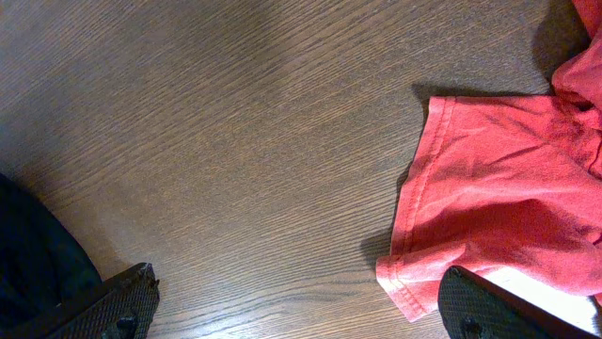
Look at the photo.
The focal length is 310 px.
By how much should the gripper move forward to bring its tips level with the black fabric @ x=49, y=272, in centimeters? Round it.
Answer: 15
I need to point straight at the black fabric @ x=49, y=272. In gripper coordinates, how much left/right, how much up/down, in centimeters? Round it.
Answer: 24 to the left; 14 down
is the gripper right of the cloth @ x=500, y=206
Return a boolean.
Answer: False
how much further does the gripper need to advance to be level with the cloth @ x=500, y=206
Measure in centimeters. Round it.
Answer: 10
